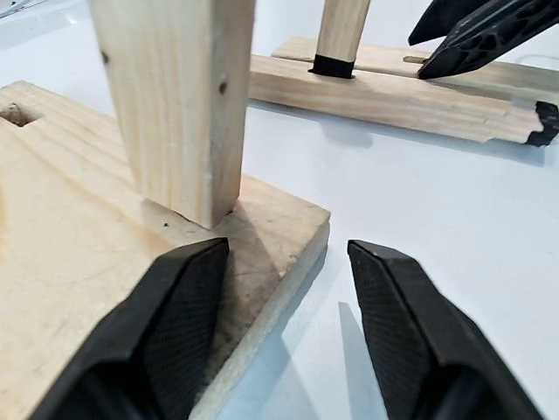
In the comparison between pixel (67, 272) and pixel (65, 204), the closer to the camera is pixel (67, 272).
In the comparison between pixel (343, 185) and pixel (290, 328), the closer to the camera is pixel (290, 328).
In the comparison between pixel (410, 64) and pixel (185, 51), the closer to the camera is pixel (185, 51).
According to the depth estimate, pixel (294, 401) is 90 mm from the camera.
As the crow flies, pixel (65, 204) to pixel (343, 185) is 136 mm.
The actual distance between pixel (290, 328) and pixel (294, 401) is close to 25 mm.
